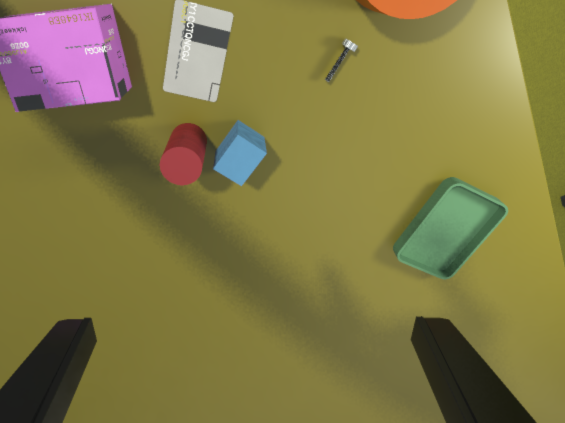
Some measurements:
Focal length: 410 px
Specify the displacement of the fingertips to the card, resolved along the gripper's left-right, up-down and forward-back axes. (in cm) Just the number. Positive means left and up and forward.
(5.3, 3.2, 31.5)
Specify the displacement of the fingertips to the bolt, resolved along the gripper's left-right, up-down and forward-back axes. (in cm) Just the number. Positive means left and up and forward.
(-8.4, 2.5, 31.2)
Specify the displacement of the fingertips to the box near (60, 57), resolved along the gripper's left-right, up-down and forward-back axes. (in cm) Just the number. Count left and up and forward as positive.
(16.2, 3.5, 26.3)
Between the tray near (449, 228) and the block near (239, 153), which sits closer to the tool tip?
block
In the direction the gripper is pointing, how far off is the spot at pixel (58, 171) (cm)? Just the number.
31.1
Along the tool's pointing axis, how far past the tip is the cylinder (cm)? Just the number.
24.9
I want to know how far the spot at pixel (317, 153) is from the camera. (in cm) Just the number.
44.9
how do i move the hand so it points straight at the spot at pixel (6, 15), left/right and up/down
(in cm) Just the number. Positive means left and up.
(22.4, 6.3)
